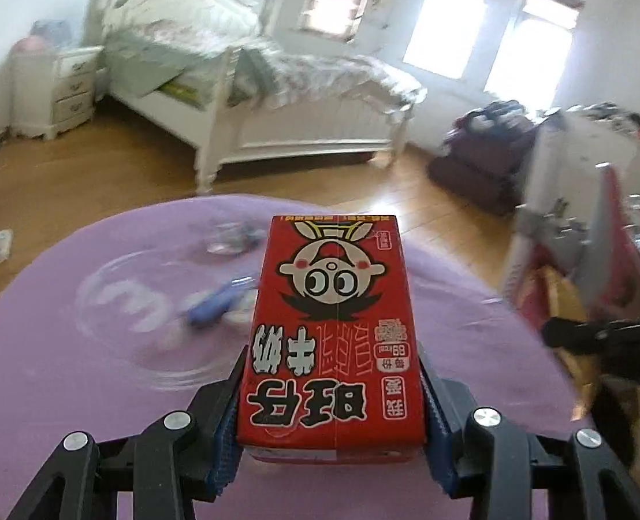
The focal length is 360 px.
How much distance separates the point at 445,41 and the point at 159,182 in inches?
128.09

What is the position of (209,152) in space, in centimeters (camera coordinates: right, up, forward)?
(-50.5, 48.7, 151.5)

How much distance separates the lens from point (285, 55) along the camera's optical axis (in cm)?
158.6

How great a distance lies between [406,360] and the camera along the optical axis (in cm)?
9.1

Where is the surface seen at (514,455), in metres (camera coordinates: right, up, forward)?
(0.040, -0.040, 0.057)

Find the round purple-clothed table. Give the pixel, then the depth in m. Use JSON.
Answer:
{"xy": [52, 399], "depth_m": 0.164}

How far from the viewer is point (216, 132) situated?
1.47 metres

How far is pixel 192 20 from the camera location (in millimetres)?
2613

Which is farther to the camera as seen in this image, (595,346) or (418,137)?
(418,137)

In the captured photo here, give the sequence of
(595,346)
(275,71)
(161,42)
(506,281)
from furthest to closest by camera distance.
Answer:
(161,42) → (275,71) → (506,281) → (595,346)

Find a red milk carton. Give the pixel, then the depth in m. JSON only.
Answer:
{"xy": [332, 335], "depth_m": 0.098}

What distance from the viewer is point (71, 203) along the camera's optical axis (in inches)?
49.80

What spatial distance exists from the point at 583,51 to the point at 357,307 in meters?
3.86

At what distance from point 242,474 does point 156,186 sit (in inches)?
64.96

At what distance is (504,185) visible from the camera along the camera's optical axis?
2.56 m

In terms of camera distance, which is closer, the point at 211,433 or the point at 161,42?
the point at 211,433

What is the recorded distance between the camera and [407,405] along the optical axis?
0.08 meters

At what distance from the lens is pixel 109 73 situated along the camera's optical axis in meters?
2.10

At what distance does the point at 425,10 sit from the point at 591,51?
1851 mm
